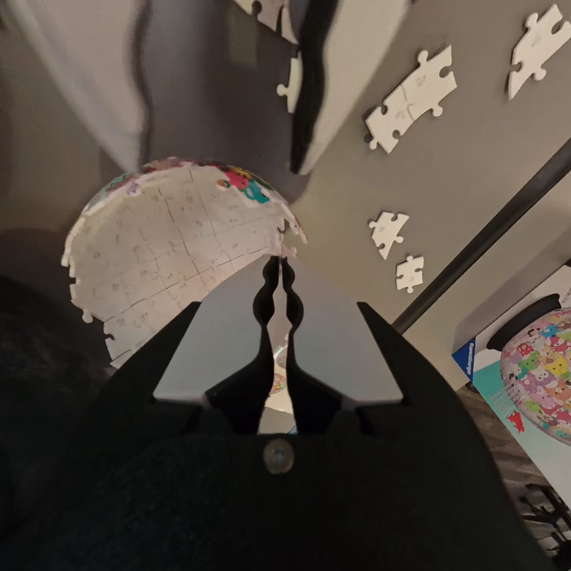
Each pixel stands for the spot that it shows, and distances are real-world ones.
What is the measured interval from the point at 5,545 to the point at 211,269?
171mm

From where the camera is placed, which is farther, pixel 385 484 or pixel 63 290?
pixel 63 290

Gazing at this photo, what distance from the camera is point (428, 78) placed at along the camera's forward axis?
0.158m

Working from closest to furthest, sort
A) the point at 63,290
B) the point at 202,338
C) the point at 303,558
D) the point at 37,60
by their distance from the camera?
the point at 303,558 → the point at 202,338 → the point at 37,60 → the point at 63,290

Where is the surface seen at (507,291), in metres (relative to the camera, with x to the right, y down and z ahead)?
(0.233, 0.006, 0.271)

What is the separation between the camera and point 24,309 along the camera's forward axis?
0.190 metres

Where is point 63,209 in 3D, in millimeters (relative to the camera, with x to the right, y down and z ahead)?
(-164, -56, 183)

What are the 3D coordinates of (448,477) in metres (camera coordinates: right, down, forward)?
(0.032, 0.037, 0.051)

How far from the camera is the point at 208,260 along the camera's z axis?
194mm

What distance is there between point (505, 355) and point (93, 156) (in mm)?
410

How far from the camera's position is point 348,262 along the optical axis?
23.3cm

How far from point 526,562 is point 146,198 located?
188 mm

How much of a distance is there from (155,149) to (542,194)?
303mm

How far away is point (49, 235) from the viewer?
0.193 m

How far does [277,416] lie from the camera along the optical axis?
1.221ft

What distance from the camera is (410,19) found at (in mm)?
142

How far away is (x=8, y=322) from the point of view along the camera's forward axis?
0.170m

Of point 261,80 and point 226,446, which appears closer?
point 226,446

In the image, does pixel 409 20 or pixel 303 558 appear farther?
pixel 409 20

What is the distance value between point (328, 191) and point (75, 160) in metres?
0.177

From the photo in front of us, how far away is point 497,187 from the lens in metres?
0.205

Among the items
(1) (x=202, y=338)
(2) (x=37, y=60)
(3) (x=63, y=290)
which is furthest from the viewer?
(3) (x=63, y=290)

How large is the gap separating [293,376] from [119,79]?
84 millimetres
